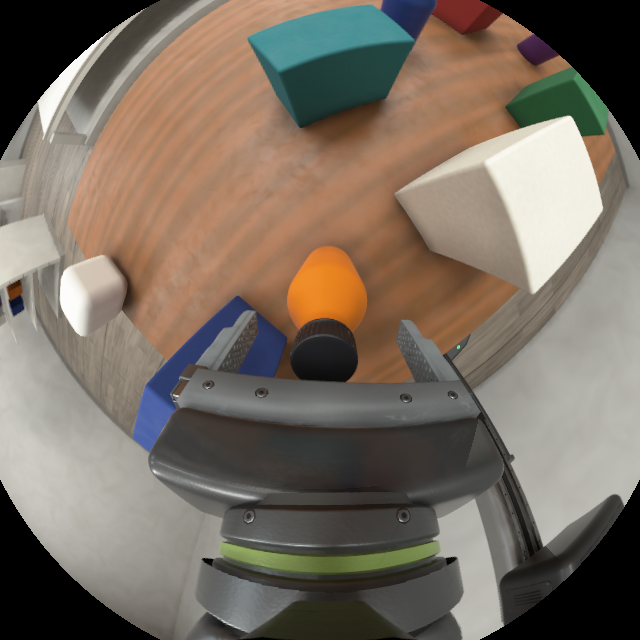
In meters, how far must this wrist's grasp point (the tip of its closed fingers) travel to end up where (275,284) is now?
0.179

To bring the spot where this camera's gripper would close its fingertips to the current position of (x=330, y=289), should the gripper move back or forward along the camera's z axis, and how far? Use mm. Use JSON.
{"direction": "back", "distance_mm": 23}

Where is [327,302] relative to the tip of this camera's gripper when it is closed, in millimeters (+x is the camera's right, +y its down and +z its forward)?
(-2, -16, -31)

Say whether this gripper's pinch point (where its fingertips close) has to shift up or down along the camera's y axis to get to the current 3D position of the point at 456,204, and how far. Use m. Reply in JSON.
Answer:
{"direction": "up", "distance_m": 0.099}

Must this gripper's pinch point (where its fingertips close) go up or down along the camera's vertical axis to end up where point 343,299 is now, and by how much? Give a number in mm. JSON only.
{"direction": "up", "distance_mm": 18}

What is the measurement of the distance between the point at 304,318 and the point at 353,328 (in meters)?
0.035

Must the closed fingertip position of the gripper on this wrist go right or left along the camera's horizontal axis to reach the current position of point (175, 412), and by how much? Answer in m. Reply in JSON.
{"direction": "left", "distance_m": 0.053}

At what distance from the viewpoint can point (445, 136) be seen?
0.649ft

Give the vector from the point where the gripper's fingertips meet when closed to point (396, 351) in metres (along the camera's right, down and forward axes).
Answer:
(0.127, 0.050, 0.193)

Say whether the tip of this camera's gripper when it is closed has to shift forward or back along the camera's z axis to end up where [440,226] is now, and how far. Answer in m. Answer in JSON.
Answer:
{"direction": "forward", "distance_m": 0.027}

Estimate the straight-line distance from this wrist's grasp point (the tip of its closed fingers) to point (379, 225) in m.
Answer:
0.189

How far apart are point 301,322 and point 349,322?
1.19 inches

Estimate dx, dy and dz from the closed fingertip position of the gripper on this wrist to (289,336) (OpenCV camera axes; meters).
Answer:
(-0.057, 0.022, 0.190)

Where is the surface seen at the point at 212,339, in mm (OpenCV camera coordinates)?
(-122, 22, 223)

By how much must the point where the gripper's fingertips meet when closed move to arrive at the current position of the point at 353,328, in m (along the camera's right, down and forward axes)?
(0.016, 0.001, -0.019)

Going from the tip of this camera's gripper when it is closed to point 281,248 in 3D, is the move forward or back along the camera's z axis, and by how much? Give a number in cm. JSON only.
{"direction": "forward", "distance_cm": 12.8}

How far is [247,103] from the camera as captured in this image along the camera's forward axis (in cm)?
19.0

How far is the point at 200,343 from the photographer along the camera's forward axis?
205mm

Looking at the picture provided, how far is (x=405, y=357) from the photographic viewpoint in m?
0.144

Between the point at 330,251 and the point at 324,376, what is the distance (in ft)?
0.527
